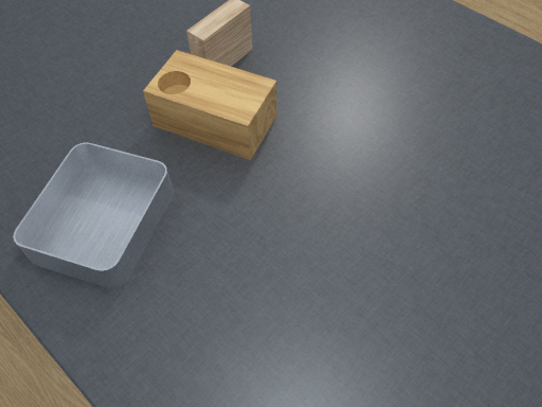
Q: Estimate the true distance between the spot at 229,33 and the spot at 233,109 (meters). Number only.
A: 0.108
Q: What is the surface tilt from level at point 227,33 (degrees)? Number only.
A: 90
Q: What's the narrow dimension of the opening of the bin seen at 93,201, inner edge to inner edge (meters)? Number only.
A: 0.087
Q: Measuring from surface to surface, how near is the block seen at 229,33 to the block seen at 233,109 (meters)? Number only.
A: 0.013
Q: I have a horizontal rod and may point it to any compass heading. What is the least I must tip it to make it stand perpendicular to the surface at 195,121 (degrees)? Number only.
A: 0
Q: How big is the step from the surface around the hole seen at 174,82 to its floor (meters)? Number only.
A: 0.017
